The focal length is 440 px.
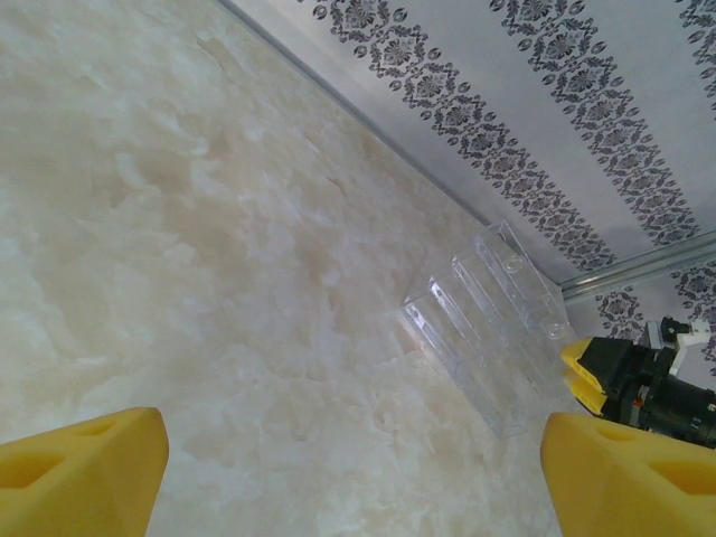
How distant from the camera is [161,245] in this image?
27.3 centimetres

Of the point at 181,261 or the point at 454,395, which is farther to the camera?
the point at 454,395

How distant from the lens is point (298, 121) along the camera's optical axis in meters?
0.423

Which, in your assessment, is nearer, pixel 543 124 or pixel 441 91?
pixel 441 91

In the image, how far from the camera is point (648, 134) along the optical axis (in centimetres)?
57.7

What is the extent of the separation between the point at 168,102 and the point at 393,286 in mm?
254

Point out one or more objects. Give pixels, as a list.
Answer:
- clear plastic rack [492, 324]

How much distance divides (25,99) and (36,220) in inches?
2.96

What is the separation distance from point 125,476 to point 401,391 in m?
0.330

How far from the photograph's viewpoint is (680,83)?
0.512 meters

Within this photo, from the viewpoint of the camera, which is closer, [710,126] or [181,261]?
[181,261]

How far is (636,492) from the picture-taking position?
2.55 inches

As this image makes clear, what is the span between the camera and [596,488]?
0.244 ft

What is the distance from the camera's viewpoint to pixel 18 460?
0.071 m

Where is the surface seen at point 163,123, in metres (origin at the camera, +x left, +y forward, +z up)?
(0.131, 0.307, 0.104)

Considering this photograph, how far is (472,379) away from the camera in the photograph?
1.595 ft

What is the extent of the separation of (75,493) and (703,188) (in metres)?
0.844

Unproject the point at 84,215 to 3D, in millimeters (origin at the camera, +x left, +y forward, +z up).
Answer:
(149, 245, 32)
